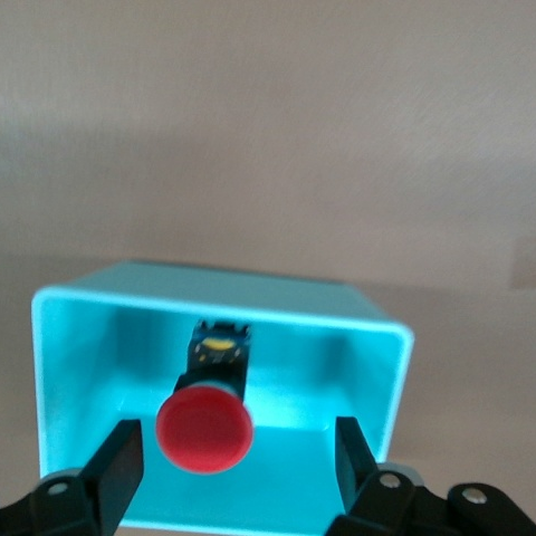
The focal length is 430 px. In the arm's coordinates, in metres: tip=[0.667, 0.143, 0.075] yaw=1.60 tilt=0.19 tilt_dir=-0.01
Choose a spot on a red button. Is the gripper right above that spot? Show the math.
Red button: pixel (204, 429)
Where the gripper would land: (240, 433)
Error right in the image ≈ -0.013 m
Error up in the image ≈ 0.002 m
Image right, in the arm's axes = (cos(yaw), sin(yaw)) = (cos(1.60), sin(1.60)) = (-0.029, 1.000)
Image up, in the arm's axes = (-sin(yaw), cos(yaw)) = (-1.000, -0.029)
Move = error right × image right + error up × image up = -0.013 × (-0.029, 1.000) + 0.002 × (-1.000, -0.029) = (-0.002, -0.013) m
Goal = tip + move = (0.667, 0.143) + (-0.002, -0.013) = (0.665, 0.130) m
Length of the move = √((-0.002)² + (-0.013)²) = 0.013 m
Lined up (within 0.02 m)? 0.013 < 0.02, so yes
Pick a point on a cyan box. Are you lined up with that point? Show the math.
Cyan box: pixel (113, 328)
Where the gripper would land: (240, 433)
Error right in the image ≈ -0.073 m
Error up in the image ≈ 0.013 m
Image right, in the arm's axes = (cos(yaw), sin(yaw)) = (cos(1.60), sin(1.60)) = (-0.029, 1.000)
Image up, in the arm's axes = (-sin(yaw), cos(yaw)) = (-1.000, -0.029)
Move = error right × image right + error up × image up = -0.073 × (-0.029, 1.000) + 0.013 × (-1.000, -0.029) = (-0.011, -0.073) m
Goal = tip + move = (0.667, 0.143) + (-0.011, -0.073) = (0.656, 0.070) m
Length of the move = √((-0.011)² + (-0.073)²) = 0.074 m
Lined up (within 0.02 m)? 0.074 ≥ 0.02, so no
